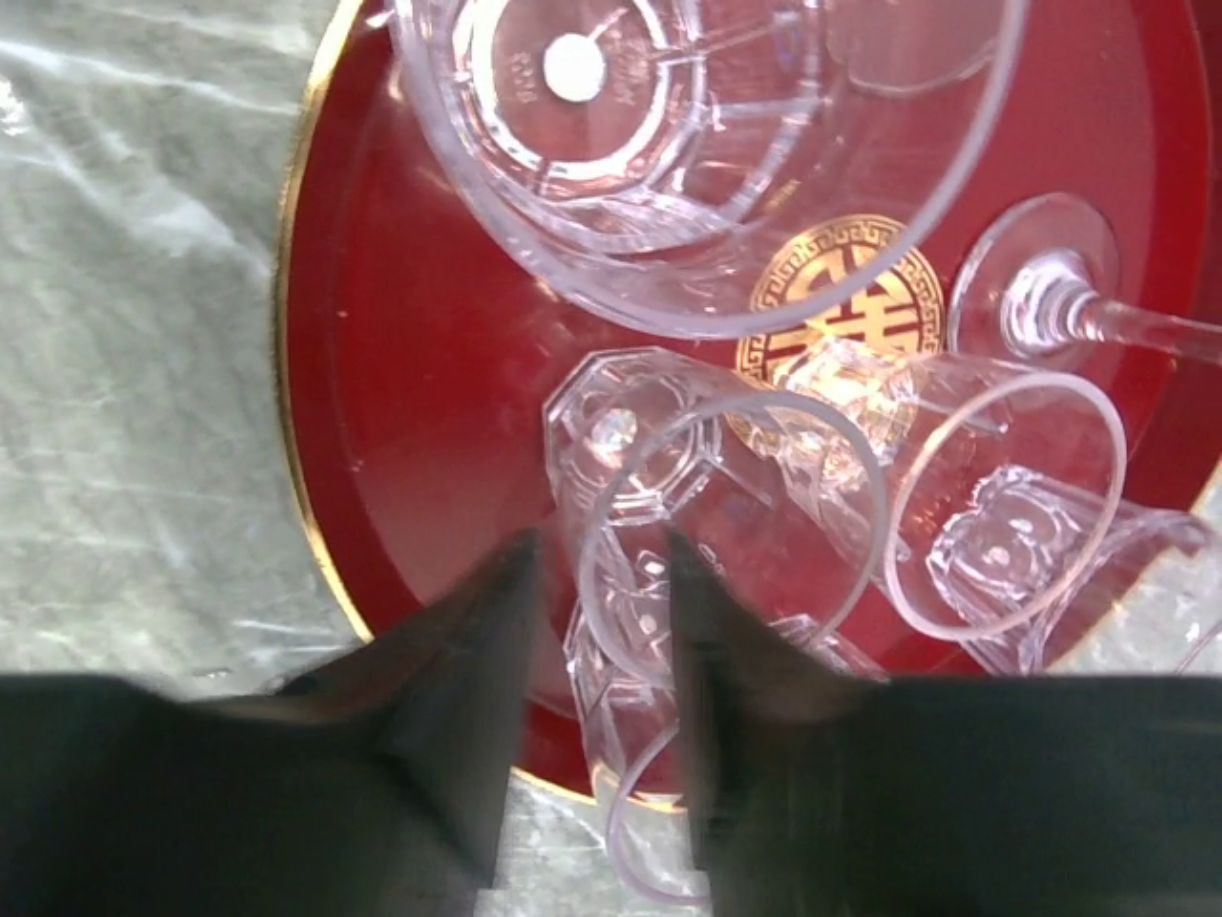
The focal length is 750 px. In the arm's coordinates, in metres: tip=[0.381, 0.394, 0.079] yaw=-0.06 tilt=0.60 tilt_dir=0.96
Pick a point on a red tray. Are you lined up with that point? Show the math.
Red tray: at (422, 352)
Spot straight below the gripper: (535, 451)
Offset right in the image ≈ -0.027 m
Offset up in the image ≈ 0.028 m
Image right, in the arm's axes = (cos(yaw), sin(yaw)) = (cos(-0.06), sin(-0.06)) = (0.998, -0.060)
Image up, in the arm's axes = (-sin(yaw), cos(yaw)) = (0.060, 0.998)
Move = offset right · image right + offset up · image up = -0.027 · (0.998, -0.060) + 0.028 · (0.060, 0.998) = (-0.025, 0.030) m
New position = tip + move = (0.381, 0.394) + (-0.025, 0.030) = (0.356, 0.424) m
Distance to move = √((-0.025)² + 0.030²) = 0.039 m
Lined up (within 0.02 m)? 0.039 ≥ 0.02, so no
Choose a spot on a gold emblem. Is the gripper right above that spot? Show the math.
Gold emblem: at (898, 310)
Spot straight below the gripper: (535, 451)
Offset right in the image ≈ 0.109 m
Offset up in the image ≈ 0.031 m
Image right, in the arm's axes = (cos(yaw), sin(yaw)) = (cos(-0.06), sin(-0.06)) = (0.998, -0.060)
Image up, in the arm's axes = (-sin(yaw), cos(yaw)) = (0.060, 0.998)
Move = offset right · image right + offset up · image up = 0.109 · (0.998, -0.060) + 0.031 · (0.060, 0.998) = (0.111, 0.024) m
New position = tip + move = (0.381, 0.394) + (0.111, 0.024) = (0.492, 0.418) m
Distance to move = √(0.111² + 0.024²) = 0.114 m
Lined up (within 0.02 m)? 0.114 ≥ 0.02, so no
